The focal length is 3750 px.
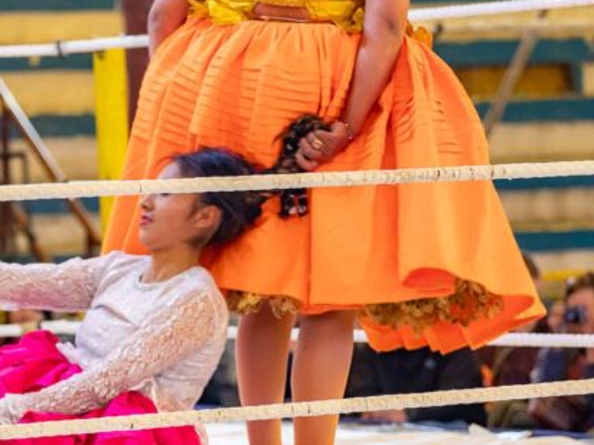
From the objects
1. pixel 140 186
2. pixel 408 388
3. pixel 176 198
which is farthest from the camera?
pixel 408 388

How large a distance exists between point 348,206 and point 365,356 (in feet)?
11.0

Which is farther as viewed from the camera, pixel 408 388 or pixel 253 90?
pixel 408 388

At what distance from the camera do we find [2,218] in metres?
12.4

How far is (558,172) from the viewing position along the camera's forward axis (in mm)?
4472

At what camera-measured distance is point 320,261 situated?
16.4 feet

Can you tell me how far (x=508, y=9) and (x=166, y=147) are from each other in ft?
3.22

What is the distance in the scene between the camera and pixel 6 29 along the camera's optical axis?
15.6 meters

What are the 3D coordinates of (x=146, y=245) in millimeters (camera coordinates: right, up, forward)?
(-199, -30, 4954)

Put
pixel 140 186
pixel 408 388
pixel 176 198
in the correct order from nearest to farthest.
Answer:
pixel 140 186, pixel 176 198, pixel 408 388

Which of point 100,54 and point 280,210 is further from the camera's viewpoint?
point 100,54

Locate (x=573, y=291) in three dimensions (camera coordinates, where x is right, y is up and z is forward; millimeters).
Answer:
(646, -162, 8813)

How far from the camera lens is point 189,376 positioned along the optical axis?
494 cm

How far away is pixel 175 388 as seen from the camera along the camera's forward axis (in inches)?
194

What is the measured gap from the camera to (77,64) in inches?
611

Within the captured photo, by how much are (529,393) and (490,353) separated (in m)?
5.15

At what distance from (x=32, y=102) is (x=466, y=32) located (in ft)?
5.90

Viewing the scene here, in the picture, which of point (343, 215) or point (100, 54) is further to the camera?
point (100, 54)

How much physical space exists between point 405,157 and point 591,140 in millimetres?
10925

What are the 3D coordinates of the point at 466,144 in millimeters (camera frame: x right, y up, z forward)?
(232, 107, 5155)

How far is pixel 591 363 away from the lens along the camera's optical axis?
8.71m

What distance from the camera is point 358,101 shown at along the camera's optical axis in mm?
5010

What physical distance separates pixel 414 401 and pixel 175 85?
0.98m
